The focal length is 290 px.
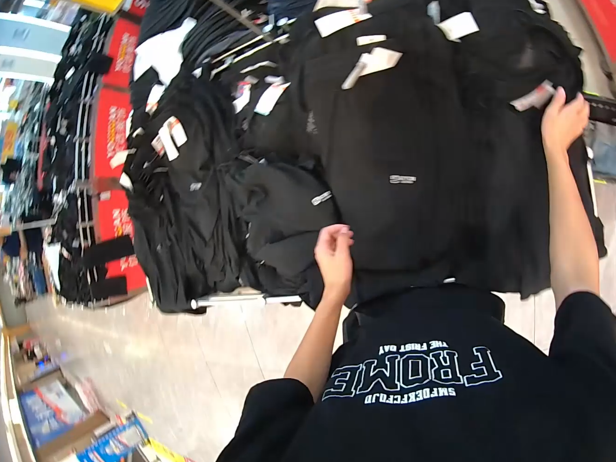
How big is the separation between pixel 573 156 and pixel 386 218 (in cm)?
43.6

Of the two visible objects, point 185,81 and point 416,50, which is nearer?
point 416,50

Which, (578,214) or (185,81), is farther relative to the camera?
(185,81)

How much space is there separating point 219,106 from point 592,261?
892 millimetres

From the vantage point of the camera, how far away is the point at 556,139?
0.319m

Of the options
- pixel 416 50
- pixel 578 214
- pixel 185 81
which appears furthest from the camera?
pixel 185 81

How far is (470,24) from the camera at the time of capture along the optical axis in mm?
373

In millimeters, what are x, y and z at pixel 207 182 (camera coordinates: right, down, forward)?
(-302, -141, 801)

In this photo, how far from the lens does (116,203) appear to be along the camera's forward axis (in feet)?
4.989

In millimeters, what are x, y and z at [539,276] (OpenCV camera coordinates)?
(467, 96, 438)

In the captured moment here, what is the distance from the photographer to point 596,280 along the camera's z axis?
22.0 cm

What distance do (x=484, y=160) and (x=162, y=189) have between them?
94.6 centimetres

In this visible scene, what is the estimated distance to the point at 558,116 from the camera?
31.0 centimetres

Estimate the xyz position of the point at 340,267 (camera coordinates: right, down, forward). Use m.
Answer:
(0.055, 0.063, 0.487)

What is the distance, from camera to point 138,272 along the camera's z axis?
4.980 feet

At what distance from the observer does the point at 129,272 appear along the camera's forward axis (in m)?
1.466

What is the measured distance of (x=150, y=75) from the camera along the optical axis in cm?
86.9

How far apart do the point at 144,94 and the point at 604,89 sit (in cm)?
211.5

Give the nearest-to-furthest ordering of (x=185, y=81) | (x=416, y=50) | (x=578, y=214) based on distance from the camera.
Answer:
1. (x=578, y=214)
2. (x=416, y=50)
3. (x=185, y=81)

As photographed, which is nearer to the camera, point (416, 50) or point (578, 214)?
point (578, 214)

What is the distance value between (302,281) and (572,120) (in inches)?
26.78

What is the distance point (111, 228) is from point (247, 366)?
4.255ft

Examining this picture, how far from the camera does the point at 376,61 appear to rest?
0.406 meters
